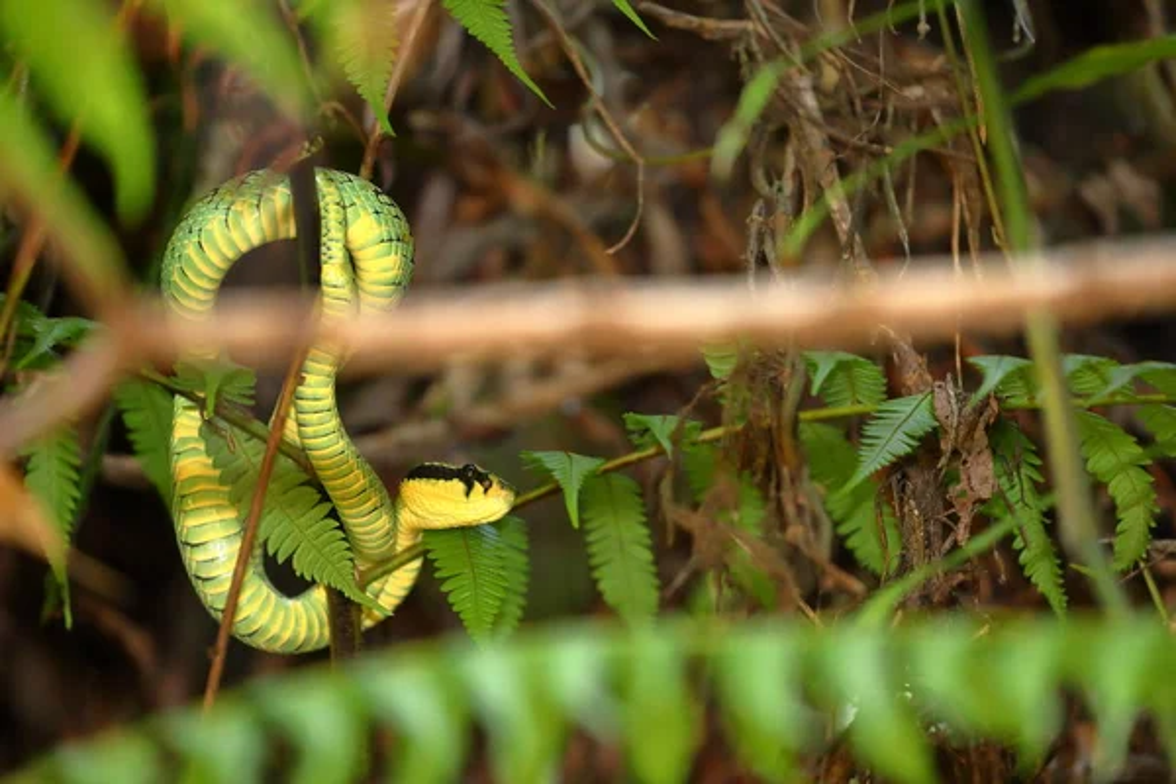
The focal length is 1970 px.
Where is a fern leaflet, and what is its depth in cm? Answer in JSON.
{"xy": [57, 490], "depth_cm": 66.8}
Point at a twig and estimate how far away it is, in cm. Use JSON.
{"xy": [251, 532], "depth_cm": 61.5}
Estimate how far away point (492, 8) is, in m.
0.63
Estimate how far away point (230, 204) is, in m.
0.67
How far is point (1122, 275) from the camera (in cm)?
37.6
